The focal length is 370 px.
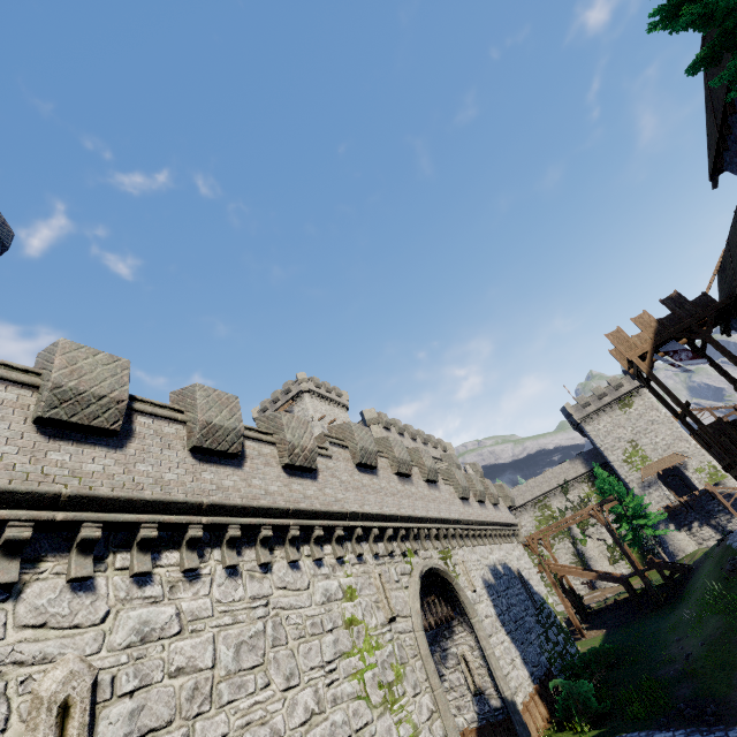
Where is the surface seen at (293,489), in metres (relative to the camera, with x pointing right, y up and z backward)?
(-2.25, -3.62, -10.98)

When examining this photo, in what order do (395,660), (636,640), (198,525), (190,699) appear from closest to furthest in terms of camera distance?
(190,699) → (198,525) → (395,660) → (636,640)

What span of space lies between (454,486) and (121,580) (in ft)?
60.3

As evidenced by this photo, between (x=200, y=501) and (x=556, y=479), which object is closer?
(x=200, y=501)

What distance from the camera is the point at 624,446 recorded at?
5184 cm

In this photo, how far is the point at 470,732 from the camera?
1456 centimetres

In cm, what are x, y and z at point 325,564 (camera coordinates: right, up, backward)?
(-128, -582, -1093)

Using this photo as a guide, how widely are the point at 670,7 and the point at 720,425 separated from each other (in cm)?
2153

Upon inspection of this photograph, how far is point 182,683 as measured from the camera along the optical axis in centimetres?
655

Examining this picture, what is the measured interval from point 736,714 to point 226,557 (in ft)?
48.3

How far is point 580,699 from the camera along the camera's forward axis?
14336mm

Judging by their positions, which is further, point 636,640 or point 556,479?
point 556,479

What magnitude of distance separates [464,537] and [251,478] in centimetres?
1438

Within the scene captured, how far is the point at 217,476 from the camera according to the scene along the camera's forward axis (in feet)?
29.9

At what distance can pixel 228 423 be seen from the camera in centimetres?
976

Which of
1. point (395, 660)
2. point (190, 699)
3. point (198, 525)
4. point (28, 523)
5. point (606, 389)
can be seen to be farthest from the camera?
point (606, 389)

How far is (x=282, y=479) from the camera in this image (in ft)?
35.8

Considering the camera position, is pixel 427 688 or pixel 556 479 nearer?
pixel 427 688

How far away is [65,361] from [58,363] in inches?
5.6

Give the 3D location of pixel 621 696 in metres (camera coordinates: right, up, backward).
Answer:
(10.31, -13.36, -15.03)

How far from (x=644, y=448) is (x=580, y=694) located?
46.7m

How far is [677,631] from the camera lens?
19016 mm

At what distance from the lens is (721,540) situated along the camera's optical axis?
2280cm
